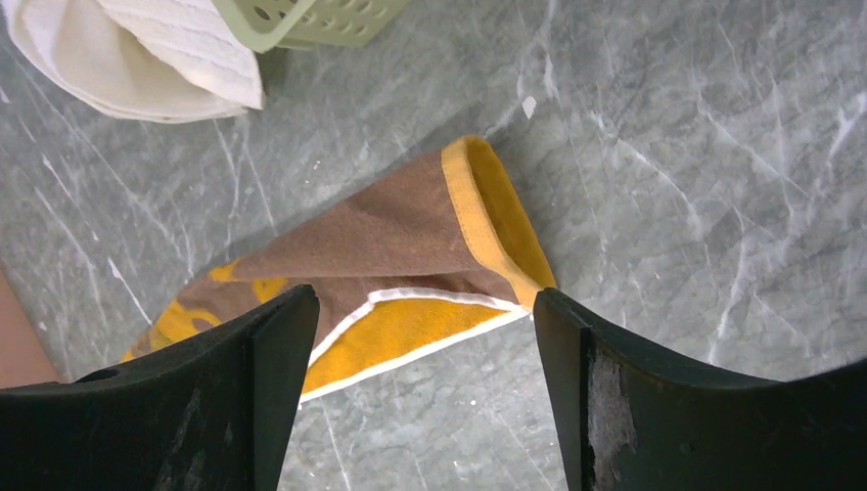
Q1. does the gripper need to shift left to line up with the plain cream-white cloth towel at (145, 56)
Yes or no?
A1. yes

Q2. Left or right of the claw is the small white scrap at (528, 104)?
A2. right

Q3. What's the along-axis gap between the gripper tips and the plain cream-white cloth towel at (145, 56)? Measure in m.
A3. 0.201 meters

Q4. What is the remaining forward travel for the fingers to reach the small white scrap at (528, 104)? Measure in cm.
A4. 13.1 centimeters

